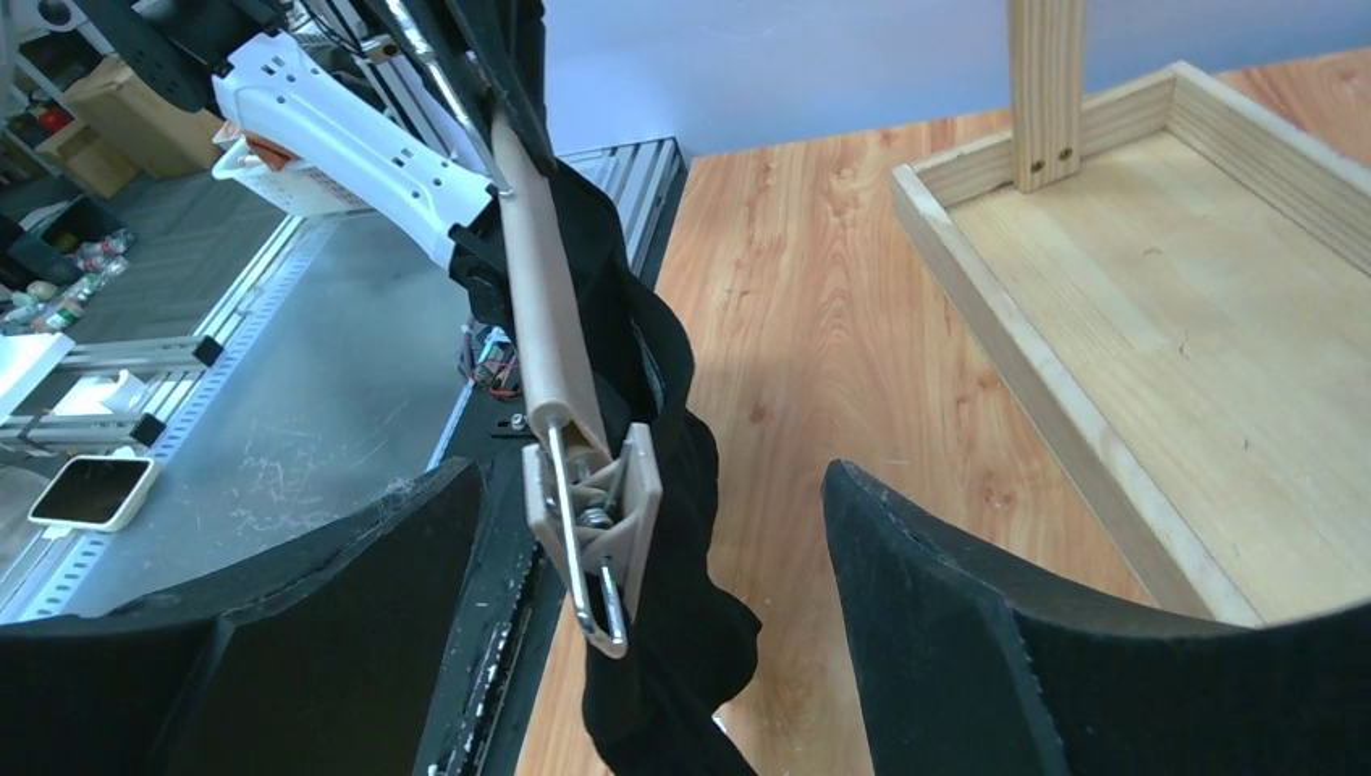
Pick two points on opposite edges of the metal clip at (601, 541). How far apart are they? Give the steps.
True size ≈ 2.2 cm
Edge pixels: (544, 544), (650, 539)
Size in pixels = sqrt((650 - 544)^2 + (544 - 539)^2) = 106 px
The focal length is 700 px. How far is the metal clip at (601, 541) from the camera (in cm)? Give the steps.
Depth = focal length * true size / size in pixels = 700 * 2.2 / 106 = 14.5 cm
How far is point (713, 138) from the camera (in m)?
0.773
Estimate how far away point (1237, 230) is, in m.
0.475
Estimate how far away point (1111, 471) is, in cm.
35.7
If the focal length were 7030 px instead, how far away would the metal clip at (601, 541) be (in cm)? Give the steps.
Depth = focal length * true size / size in pixels = 7030 * 2.2 / 106 = 145.9 cm
